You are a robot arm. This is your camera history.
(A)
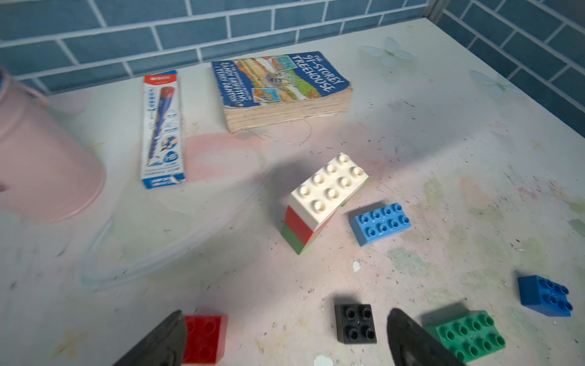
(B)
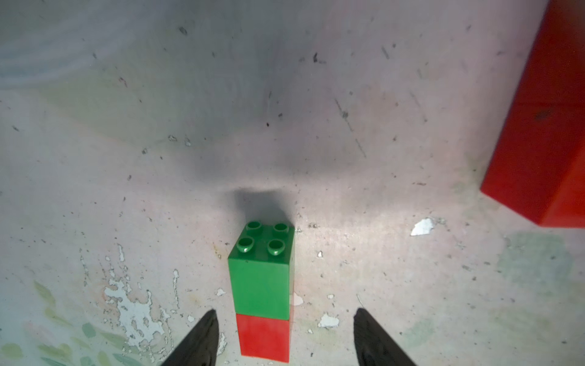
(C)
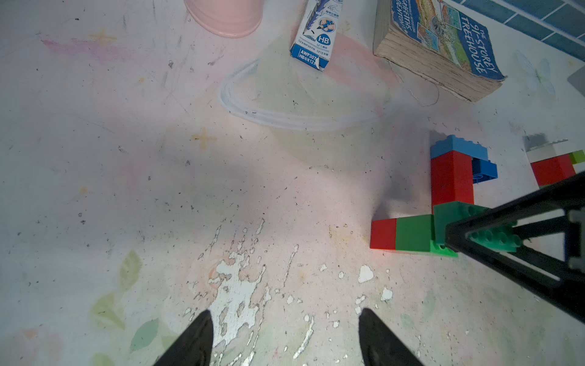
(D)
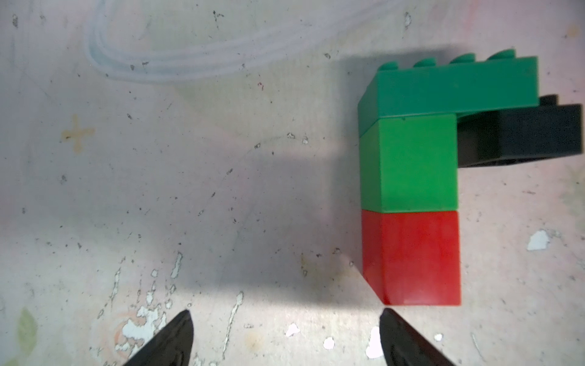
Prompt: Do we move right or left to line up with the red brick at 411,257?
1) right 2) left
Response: 1) right

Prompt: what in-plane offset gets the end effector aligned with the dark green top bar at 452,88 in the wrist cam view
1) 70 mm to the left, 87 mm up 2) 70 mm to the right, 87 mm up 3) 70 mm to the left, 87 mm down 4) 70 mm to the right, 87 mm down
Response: 2) 70 mm to the right, 87 mm up

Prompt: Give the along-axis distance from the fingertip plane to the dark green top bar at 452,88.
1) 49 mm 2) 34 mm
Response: 2) 34 mm

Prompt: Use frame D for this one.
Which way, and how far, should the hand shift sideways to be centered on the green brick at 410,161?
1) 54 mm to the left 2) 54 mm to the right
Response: 2) 54 mm to the right

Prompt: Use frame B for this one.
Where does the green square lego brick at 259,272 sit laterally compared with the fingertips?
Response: 13 mm to the left

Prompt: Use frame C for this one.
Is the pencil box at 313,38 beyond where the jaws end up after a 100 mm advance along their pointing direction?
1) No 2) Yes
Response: 2) Yes

